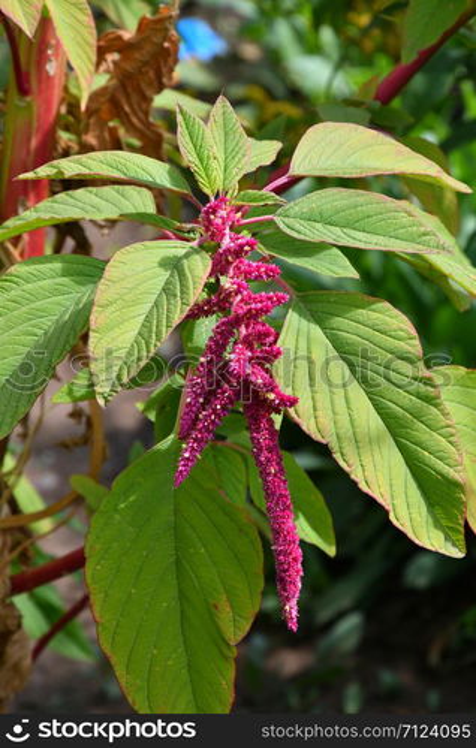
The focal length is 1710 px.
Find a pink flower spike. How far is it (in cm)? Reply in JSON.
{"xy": [277, 506], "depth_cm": 88.4}
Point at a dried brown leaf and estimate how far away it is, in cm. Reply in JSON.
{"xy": [132, 83], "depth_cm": 121.6}
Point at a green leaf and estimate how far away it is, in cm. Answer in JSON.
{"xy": [171, 585], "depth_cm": 97.9}
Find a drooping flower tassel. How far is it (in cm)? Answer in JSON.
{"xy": [244, 383], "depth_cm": 86.6}
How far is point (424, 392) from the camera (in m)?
0.91
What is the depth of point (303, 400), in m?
0.89
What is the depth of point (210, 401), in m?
0.87
